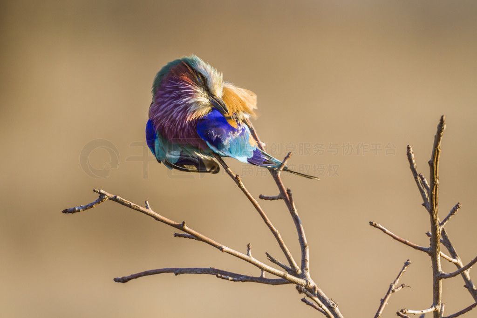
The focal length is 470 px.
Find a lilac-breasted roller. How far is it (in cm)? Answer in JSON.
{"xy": [201, 119], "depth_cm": 65.8}
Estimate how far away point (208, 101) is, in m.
0.659
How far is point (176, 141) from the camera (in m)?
0.672
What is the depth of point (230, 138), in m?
0.670
